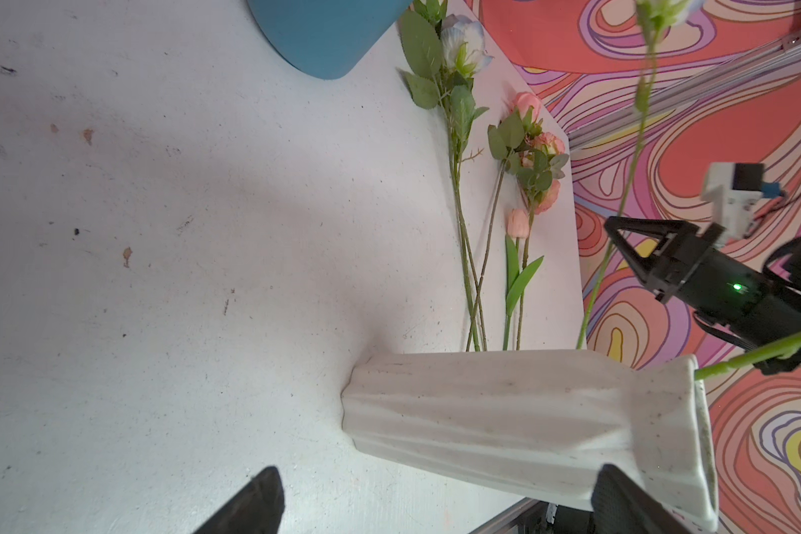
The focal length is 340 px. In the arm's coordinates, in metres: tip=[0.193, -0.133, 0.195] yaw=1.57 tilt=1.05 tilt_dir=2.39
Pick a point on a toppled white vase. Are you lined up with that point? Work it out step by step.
Toppled white vase: at (514, 422)
Where the gripper would land, going straight down: (211, 425)
Offset right in the picture ≈ 0.088 m
Offset up in the picture ≈ 0.006 m
Picture right, in the arm's axes = (cos(yaw), sin(yaw)) = (cos(1.57), sin(1.57)) = (0.001, 1.000)
Picture up, in the arm's axes = (-sin(yaw), cos(yaw)) = (-1.000, 0.001)
Move = offset right × picture right + offset up × picture up = 0.088 × (0.001, 1.000) + 0.006 × (-1.000, 0.001) = (-0.006, 0.088) m
Target = tip + move = (0.193, -0.133) + (-0.006, 0.088) = (0.187, -0.045) m
Distance to move = √((-0.006)² + 0.088²) = 0.088 m
Lined up (within 0.02 m)? 0.088 ≥ 0.02, so no
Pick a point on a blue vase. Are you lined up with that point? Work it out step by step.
Blue vase: at (324, 33)
Where the gripper would land, going straight down: (211, 425)
Offset right in the picture ≈ 0.026 m
Offset up in the picture ≈ 0.265 m
Picture right, in the arm's axes = (cos(yaw), sin(yaw)) = (cos(1.57), sin(1.57)) = (0.001, 1.000)
Picture up, in the arm's axes = (-sin(yaw), cos(yaw)) = (-1.000, 0.001)
Move = offset right × picture right + offset up × picture up = 0.026 × (0.001, 1.000) + 0.265 × (-1.000, 0.001) = (-0.265, 0.026) m
Target = tip + move = (0.193, -0.133) + (-0.265, 0.026) = (-0.072, -0.107) m
Distance to move = √((-0.265)² + 0.026²) = 0.266 m
Lined up (within 0.02 m)? 0.266 ≥ 0.02, so no
